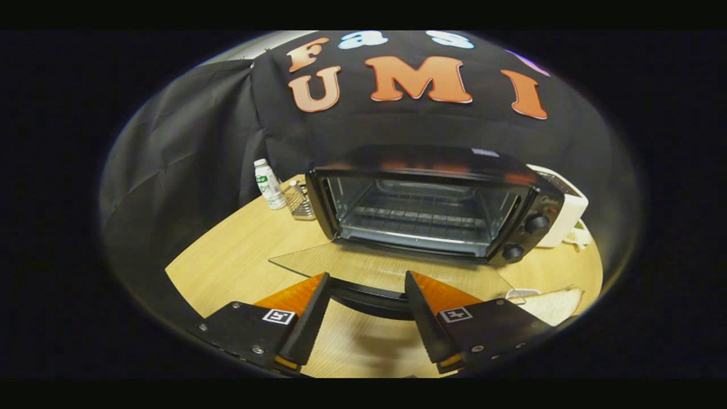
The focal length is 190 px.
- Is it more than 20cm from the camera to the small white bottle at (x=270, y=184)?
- yes
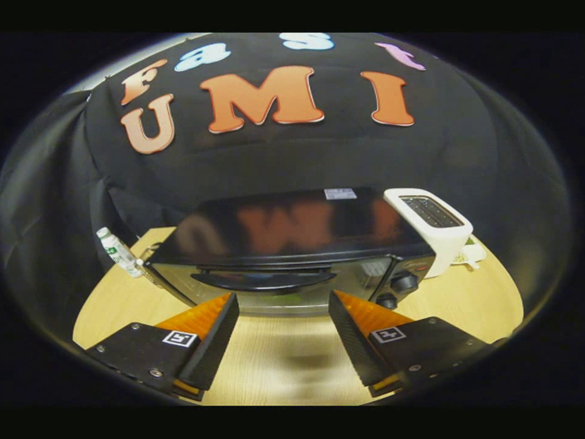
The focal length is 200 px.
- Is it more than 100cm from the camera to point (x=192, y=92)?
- no
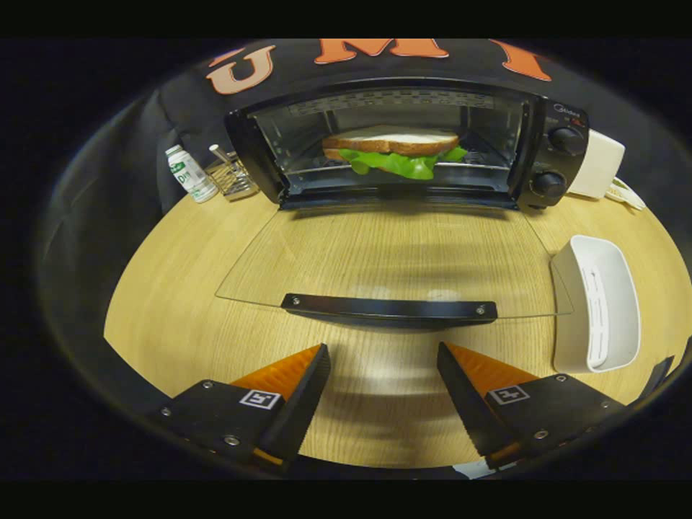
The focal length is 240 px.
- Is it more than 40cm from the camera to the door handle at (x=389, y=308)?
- no
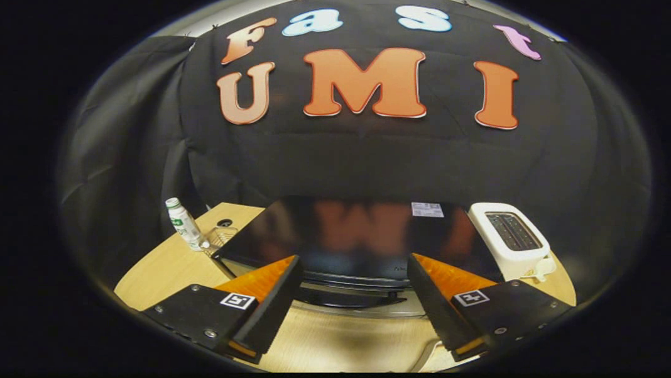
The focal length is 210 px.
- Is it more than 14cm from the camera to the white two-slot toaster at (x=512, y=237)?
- yes
